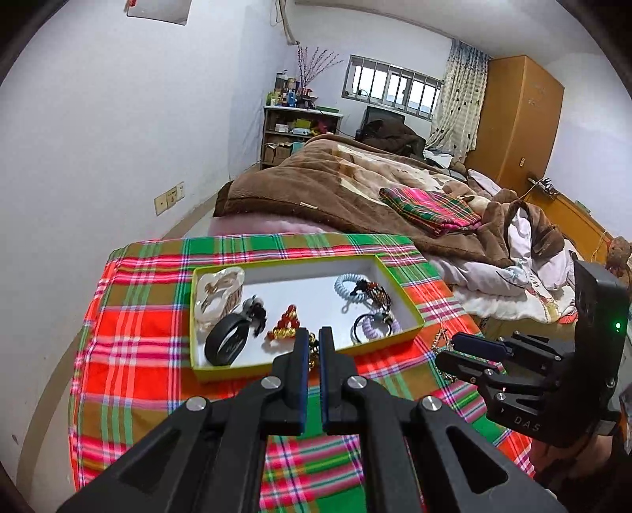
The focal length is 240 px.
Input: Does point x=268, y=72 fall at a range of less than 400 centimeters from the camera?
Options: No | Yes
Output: Yes
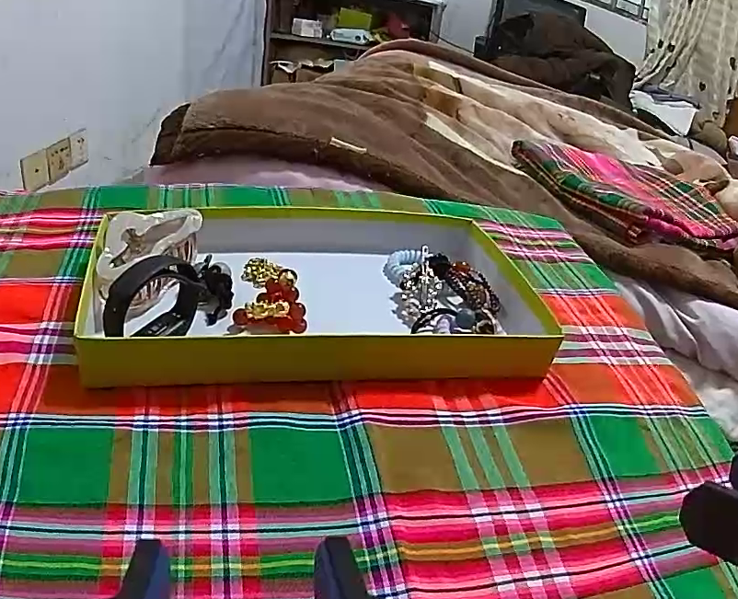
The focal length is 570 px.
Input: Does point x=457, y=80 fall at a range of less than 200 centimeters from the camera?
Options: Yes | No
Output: Yes
